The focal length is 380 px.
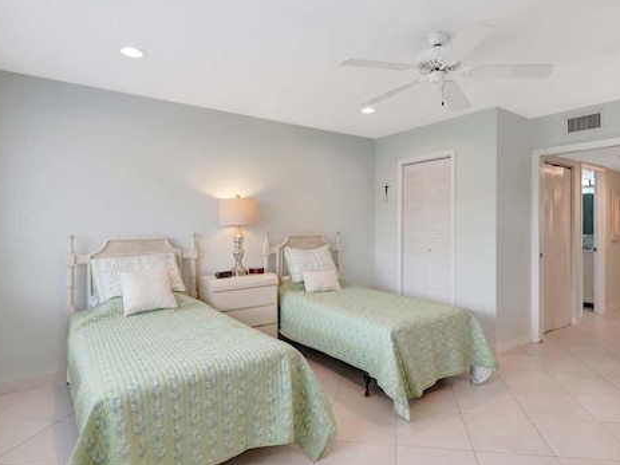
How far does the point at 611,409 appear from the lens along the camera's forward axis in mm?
2477

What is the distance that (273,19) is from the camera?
2115 millimetres

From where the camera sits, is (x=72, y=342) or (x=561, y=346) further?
(x=561, y=346)

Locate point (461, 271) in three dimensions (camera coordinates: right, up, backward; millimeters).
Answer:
(1561, -396, -3819)

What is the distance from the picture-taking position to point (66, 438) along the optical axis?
8.05 feet

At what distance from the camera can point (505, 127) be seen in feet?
11.6

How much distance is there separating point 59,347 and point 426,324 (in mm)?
2882

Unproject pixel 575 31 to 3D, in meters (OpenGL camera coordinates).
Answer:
(1.54, 1.16, -2.07)

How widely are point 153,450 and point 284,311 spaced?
6.76 ft

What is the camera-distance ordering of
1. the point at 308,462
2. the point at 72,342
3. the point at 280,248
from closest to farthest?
1. the point at 308,462
2. the point at 72,342
3. the point at 280,248

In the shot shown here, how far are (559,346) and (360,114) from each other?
3135 millimetres

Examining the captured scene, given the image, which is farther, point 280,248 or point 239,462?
point 280,248

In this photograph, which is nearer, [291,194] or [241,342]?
[241,342]

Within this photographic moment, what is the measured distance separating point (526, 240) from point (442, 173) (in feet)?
3.65

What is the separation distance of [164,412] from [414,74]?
266 cm

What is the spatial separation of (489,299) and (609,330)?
2.01 m

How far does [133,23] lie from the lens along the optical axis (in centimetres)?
225

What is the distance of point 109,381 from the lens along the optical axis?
5.96ft

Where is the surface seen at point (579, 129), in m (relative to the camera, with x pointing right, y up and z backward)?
(2.59, 0.99, -3.46)

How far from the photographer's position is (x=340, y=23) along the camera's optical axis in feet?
6.92

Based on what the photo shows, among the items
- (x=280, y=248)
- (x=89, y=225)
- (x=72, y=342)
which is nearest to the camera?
(x=72, y=342)

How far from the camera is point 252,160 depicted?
13.5 ft

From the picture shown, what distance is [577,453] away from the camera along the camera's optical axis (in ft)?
6.65
